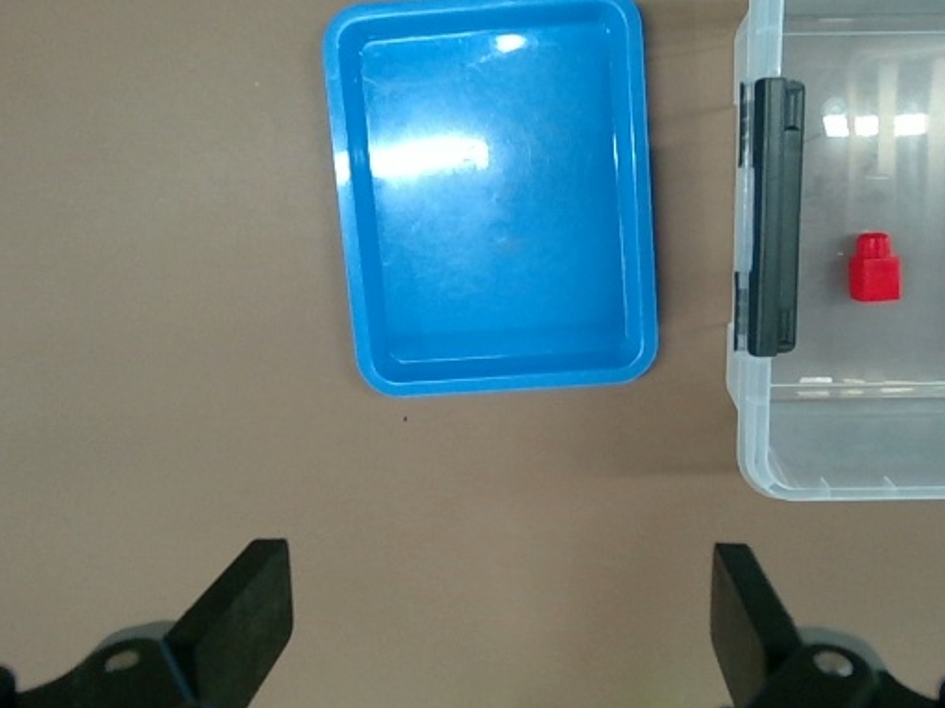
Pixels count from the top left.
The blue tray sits 630mm from the camera.
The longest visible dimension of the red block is 58mm.
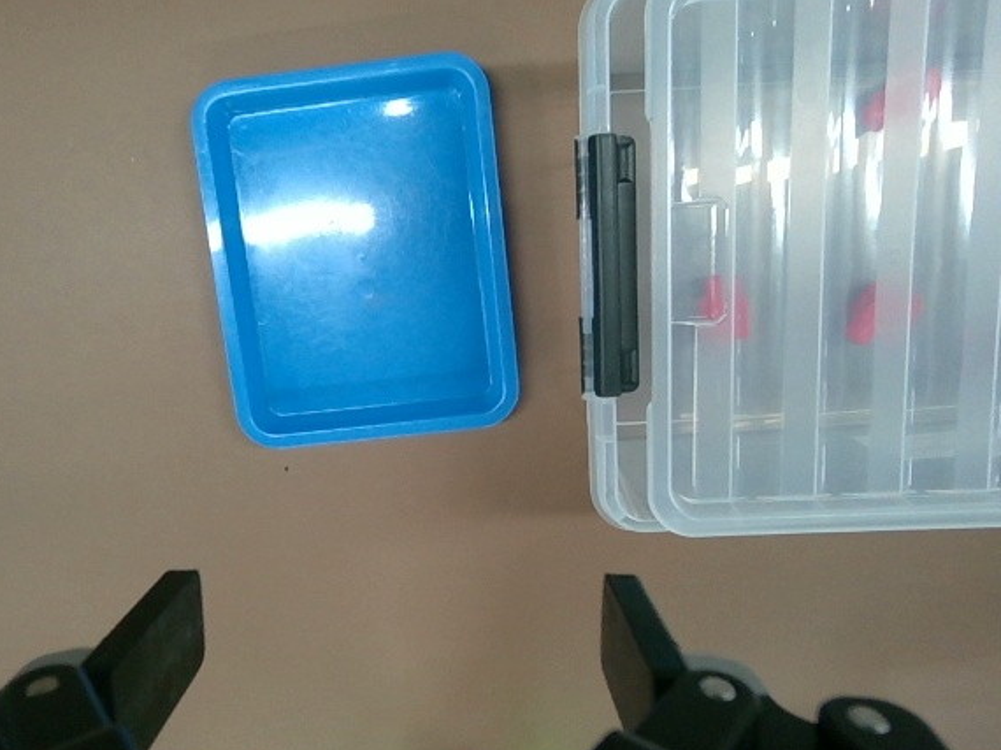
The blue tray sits 634mm from the camera.
